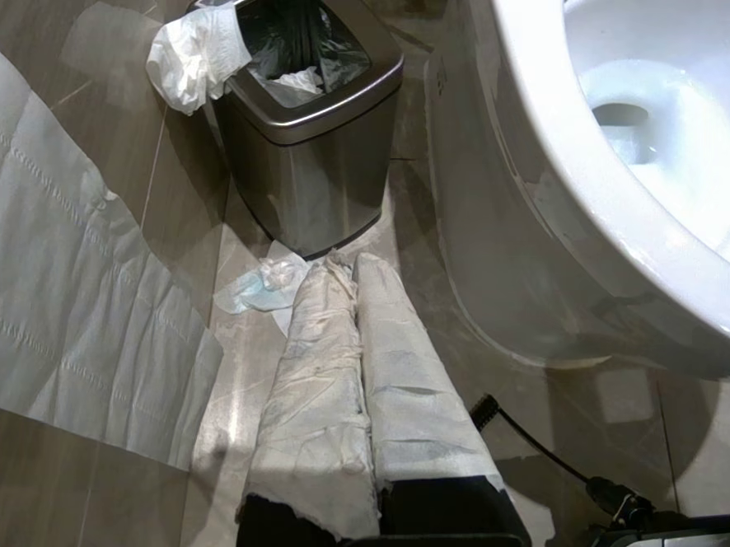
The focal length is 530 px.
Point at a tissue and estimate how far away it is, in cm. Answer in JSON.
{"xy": [200, 54], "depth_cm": 54.4}
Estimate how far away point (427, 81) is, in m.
0.93
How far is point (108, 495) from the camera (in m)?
0.47
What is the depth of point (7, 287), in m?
0.17
